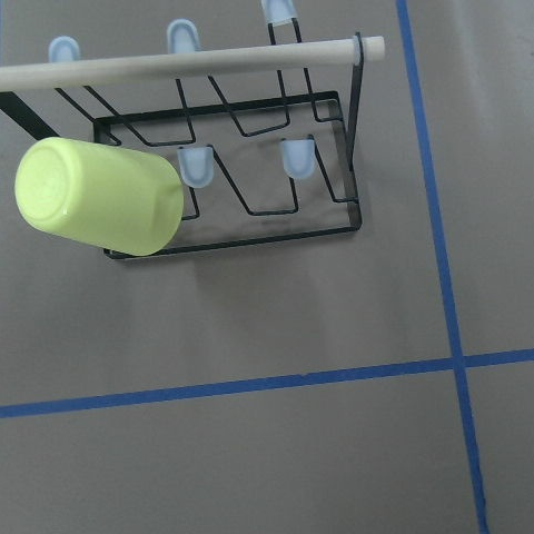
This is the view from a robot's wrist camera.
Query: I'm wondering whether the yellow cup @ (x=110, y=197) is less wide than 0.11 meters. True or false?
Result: True.
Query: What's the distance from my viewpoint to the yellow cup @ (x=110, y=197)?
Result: About 31.8 centimeters.
